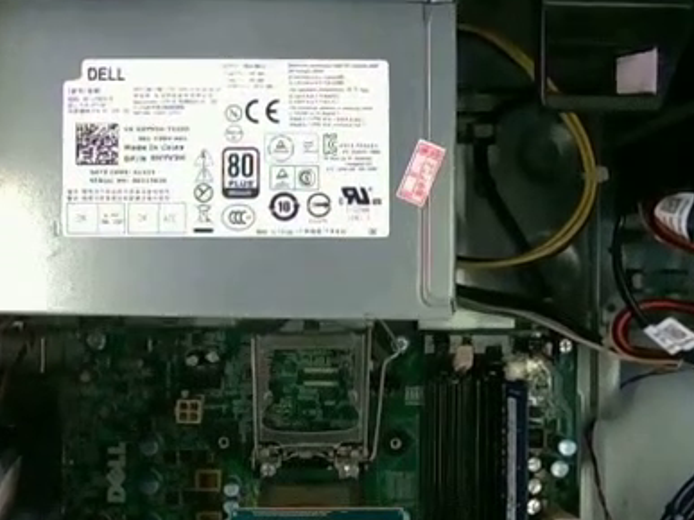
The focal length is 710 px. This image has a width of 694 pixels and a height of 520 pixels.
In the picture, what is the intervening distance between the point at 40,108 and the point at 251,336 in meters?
0.162

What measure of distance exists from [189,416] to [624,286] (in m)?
0.178

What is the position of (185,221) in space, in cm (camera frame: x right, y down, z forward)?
(-3.8, -0.9, 16.6)

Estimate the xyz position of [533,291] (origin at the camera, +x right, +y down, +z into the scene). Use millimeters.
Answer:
(83, 14, 329)

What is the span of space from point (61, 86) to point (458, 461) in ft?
0.739

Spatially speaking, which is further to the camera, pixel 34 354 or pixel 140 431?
pixel 140 431

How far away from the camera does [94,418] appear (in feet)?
0.973

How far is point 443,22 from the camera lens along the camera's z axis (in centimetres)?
17.5

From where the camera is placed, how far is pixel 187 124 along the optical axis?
16.7cm

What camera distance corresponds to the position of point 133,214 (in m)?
0.165

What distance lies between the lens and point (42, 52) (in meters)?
0.164

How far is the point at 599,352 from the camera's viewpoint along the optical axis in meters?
0.327

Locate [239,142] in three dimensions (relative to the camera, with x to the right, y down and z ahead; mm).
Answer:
(-26, -28, 168)

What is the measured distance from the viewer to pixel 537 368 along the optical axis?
1.044ft

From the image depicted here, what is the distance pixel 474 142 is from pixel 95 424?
210 mm

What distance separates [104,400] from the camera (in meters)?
0.298

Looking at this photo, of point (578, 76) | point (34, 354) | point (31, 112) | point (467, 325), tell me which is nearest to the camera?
point (31, 112)

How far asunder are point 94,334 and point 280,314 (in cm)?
16.3

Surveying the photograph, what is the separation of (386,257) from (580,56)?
7.1 centimetres

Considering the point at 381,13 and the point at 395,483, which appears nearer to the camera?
the point at 381,13

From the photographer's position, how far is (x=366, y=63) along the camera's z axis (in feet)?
0.567

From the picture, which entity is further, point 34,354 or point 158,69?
point 34,354

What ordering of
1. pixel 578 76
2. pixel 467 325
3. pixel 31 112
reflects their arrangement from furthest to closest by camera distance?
1. pixel 467 325
2. pixel 578 76
3. pixel 31 112
